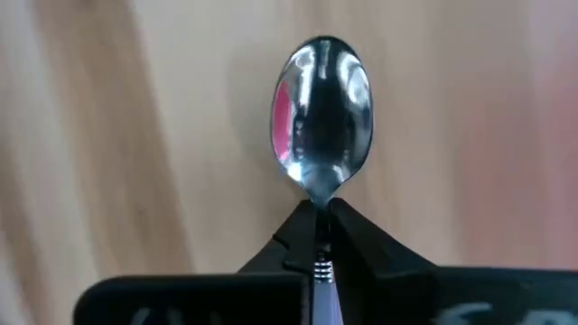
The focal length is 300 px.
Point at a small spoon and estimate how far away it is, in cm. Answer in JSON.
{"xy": [321, 114], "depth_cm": 9.5}
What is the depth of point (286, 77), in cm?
9.4
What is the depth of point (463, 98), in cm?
9.6
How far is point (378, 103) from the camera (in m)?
0.100
